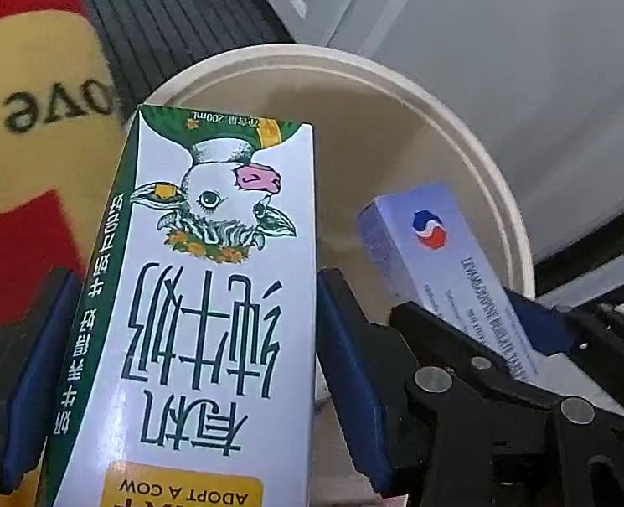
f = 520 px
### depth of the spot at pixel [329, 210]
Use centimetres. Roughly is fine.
44 centimetres.

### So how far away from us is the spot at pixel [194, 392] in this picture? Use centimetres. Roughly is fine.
9 centimetres.

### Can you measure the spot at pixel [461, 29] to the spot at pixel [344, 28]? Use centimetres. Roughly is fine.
23 centimetres.

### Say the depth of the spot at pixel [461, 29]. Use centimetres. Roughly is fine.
57 centimetres.

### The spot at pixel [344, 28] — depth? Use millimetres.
738 millimetres.

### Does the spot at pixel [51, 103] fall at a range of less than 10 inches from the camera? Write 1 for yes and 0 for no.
1

